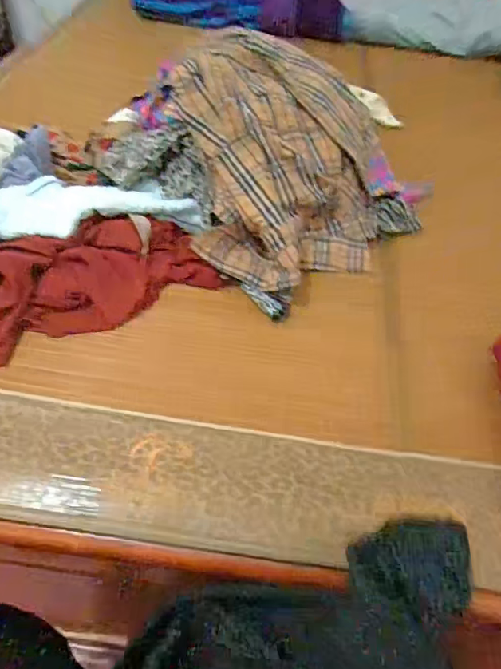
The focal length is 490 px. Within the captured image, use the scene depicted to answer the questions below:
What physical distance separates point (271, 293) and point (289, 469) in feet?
0.837

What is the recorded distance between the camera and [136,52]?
131.8cm

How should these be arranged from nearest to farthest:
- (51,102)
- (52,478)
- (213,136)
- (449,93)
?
(52,478) → (213,136) → (51,102) → (449,93)

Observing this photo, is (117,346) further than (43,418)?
Yes

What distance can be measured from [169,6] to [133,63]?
11.75 inches

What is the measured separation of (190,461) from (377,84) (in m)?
1.397

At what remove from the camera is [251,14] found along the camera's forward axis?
4.747 feet

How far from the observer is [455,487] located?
1.746ft

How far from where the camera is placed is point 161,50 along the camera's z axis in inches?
52.42

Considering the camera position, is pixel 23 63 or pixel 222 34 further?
pixel 23 63

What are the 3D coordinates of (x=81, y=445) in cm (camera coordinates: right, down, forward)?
(-18.1, 11.9, 52.7)

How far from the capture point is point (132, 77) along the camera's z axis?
128.3 centimetres

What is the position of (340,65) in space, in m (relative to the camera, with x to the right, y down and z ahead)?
(0.272, -0.817, 1.491)

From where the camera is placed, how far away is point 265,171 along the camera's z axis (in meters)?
0.666

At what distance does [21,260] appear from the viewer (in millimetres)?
626

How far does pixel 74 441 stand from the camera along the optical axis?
529mm

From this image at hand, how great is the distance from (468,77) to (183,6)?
2.827 feet

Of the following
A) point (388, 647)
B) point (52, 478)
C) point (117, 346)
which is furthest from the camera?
point (117, 346)

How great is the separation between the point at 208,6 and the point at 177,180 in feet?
3.308

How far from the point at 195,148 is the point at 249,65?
0.166 m

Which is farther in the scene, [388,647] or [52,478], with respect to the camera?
[52,478]

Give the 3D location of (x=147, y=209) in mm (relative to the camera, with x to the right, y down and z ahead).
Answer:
(-159, -192, 755)

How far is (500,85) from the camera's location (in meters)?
1.375
